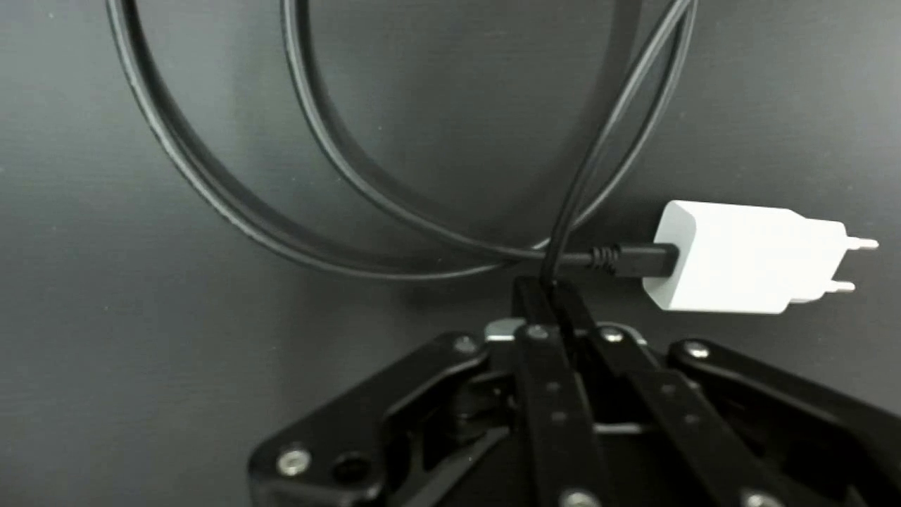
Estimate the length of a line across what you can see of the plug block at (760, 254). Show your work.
Actual size ≈ 4.0 cm
Endpoints: (756, 313), (764, 207)
Apparent size = √((764 − 756)² + (313 − 207)²) = 106 px
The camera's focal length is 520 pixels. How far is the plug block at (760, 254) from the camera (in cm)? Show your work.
Distance = focal length × actual size ÷ apparent size = 520 × 4.0 ÷ 106 = 19.6 cm
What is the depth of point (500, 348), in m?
0.129
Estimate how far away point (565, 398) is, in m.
0.095
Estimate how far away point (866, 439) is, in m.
0.093
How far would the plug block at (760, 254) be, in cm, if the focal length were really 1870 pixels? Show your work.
Distance = focal length × actual size ÷ apparent size = 1870 × 4.0 ÷ 106 = 70.6 cm
